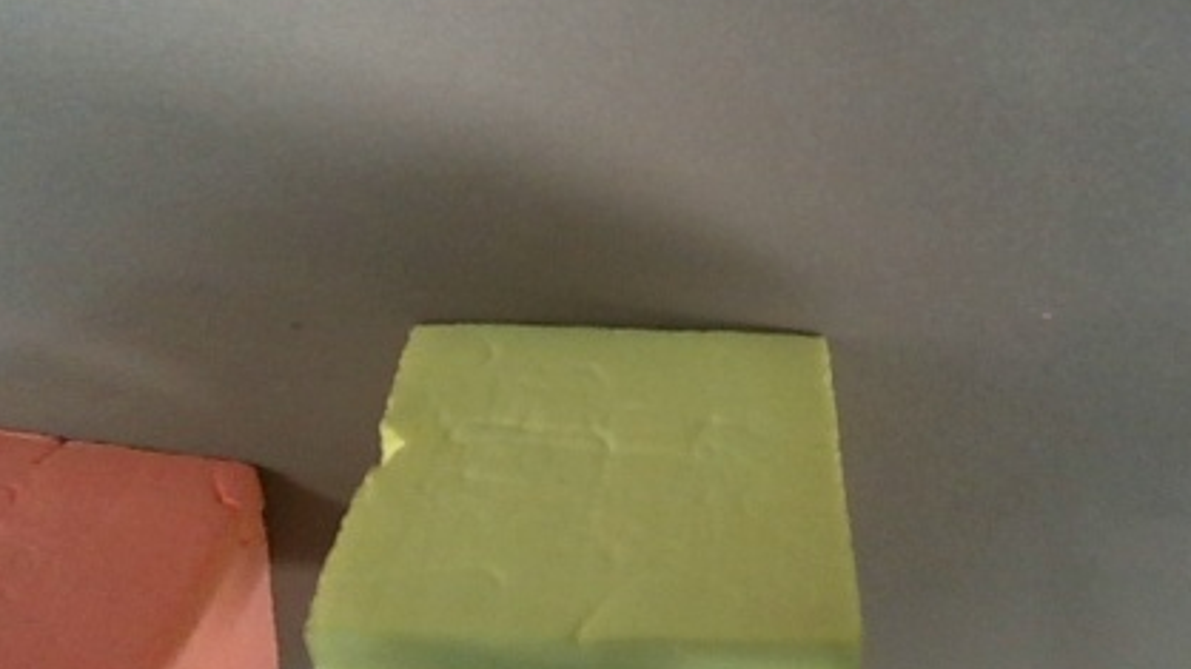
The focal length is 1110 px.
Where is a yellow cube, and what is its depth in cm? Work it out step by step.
Pixel: (588, 633)
Edges: (315, 607), (859, 623)
Size in pixels = sqrt((859 - 315)^2 + (623 - 607)^2) = 544 px
Physical size ≈ 6.1 cm
Distance = focal length * physical size / size in pixels = 1110 * 6.1 / 544 = 12.4 cm
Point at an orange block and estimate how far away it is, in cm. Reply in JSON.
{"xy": [44, 616], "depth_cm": 15.6}
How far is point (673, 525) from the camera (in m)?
0.137
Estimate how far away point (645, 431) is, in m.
0.151
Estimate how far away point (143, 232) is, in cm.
16.0
